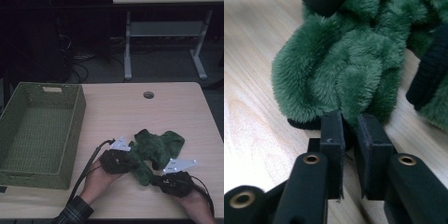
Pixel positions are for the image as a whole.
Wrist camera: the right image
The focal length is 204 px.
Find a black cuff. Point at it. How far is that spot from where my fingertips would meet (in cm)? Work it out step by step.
Where the fingertips would meet: at (343, 123), depth ≈ 11.2 cm
Black cuff: at (433, 70), depth ≈ 9.1 cm
Ahead = object depth − fingertip depth = 9.1 − 11.2 = -2.1 cm
Right of the fingertips ≈ 3.9 cm
Down from the fingertips ≈ -2.5 cm
Total distance = √(ahead² + right² + down²) = √((-2.1)² + 3.9² + (-2.5)²) = 5.1 cm
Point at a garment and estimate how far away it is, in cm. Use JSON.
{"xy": [339, 74], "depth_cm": 11.5}
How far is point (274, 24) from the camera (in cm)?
17.7
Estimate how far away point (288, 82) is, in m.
0.110
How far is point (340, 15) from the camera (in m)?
0.121
